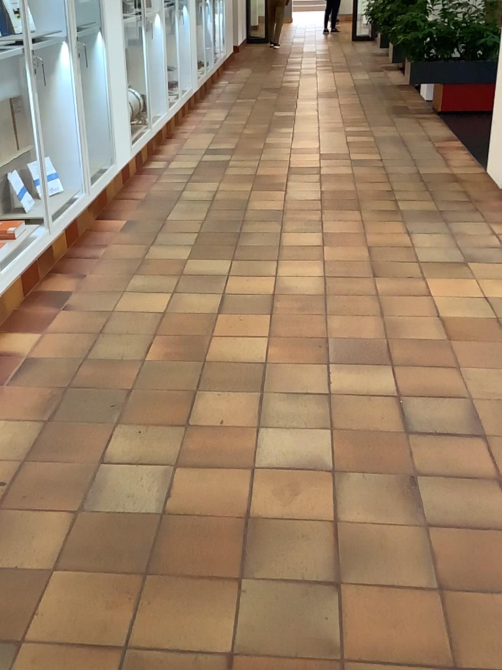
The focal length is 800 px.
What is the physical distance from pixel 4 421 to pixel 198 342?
92 centimetres

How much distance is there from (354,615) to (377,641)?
0.09 m

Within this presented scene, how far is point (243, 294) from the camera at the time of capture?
3.91m

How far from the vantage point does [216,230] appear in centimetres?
479

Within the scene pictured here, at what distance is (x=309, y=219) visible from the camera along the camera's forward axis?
16.3 ft

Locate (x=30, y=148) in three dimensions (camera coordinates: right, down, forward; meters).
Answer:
(-1.36, -1.14, 4.78)

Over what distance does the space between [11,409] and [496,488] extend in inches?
66.4

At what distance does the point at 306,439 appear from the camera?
8.93 feet

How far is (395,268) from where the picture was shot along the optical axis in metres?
4.20

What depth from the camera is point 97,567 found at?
85.0 inches

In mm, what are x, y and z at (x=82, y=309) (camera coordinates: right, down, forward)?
(-800, -122, 3751)

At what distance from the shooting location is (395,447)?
2675mm

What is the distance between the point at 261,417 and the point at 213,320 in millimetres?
879

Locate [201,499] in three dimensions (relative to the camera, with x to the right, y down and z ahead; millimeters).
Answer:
(-149, 493, 2426)

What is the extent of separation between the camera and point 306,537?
2265mm

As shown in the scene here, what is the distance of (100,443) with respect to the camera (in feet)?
8.89

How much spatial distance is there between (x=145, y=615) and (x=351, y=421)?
1.10 m
